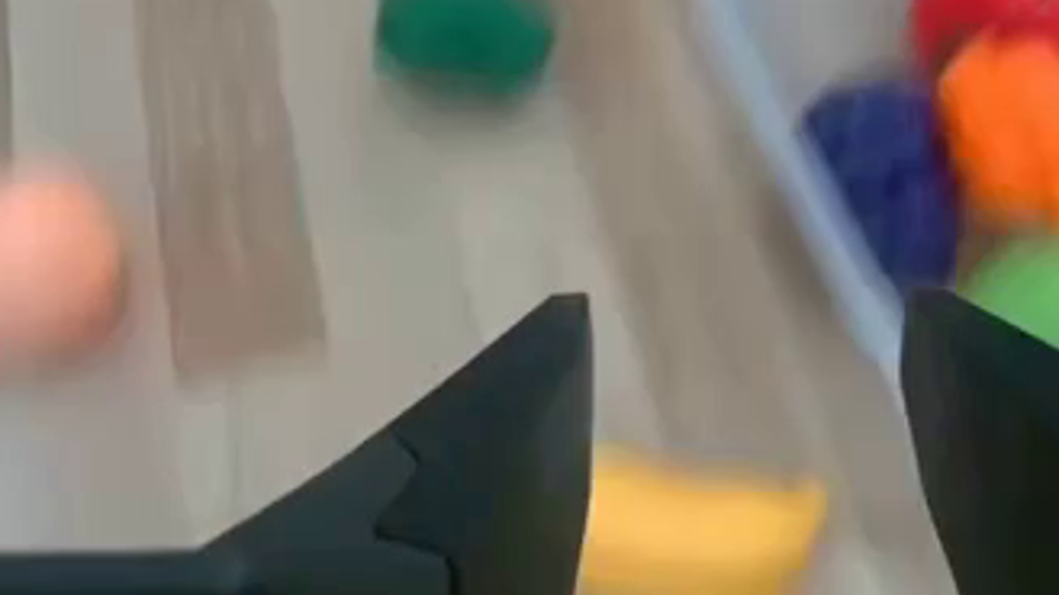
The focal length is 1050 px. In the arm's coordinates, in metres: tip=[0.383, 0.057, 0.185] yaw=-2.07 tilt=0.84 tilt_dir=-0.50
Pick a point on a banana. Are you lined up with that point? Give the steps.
Banana: at (700, 541)
Going straight down, the gripper lands at: (693, 540)
Offset right in the image ≈ 0.001 m
Offset up in the image ≈ 0.000 m
Image right, in the arm's axes = (cos(yaw), sin(yaw)) = (cos(-2.07), sin(-2.07)) = (-0.479, -0.878)
Image up, in the arm's axes = (-sin(yaw), cos(yaw)) = (0.878, -0.479)
Move = offset right × image right + offset up × image up = 0.001 × (-0.479, -0.878) + 0.000 × (0.878, -0.479) = (0.000, -0.001) m
New position = tip + move = (0.383, 0.057) + (0.000, -0.001) = (0.383, 0.056) m
Distance to move = √(0.000² + (-0.001)²) = 0.001 m
Lined up (within 0.02 m)? 0.001 < 0.02, so yes
